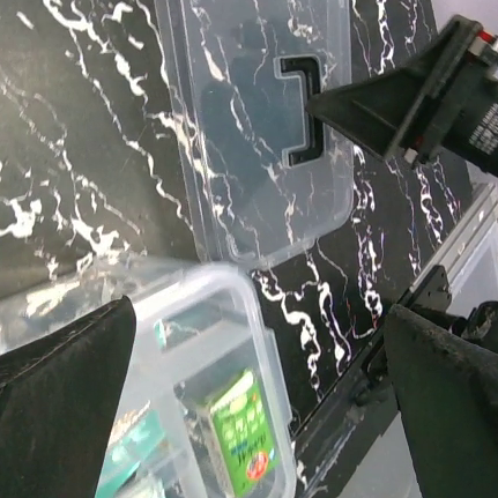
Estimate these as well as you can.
(1) From the tips of the fingers, how far forward along the approach axis is the lid at (253,44)?
Solution: 28.9 centimetres
(2) The lid at (253,44) sideways from the fingers: how far?
Solution: 0.7 centimetres to the left
